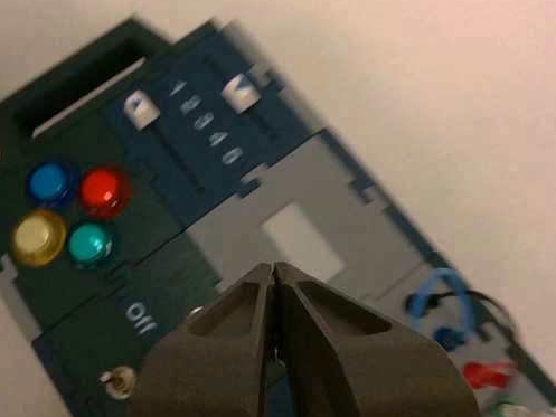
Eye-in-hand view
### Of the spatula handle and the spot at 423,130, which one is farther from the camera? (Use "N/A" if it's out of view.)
N/A

### What's the range from the camera to the red button? (Use "N/A" if it's out of view.)
Its depth is about 10.9 in.

